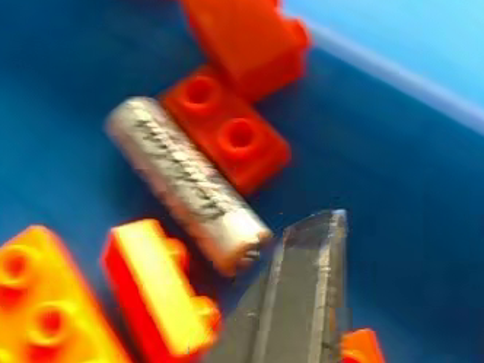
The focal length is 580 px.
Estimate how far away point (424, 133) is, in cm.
15.2
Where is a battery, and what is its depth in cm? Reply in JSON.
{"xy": [228, 231], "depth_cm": 13.1}
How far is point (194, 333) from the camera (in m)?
0.120
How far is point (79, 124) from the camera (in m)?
0.157
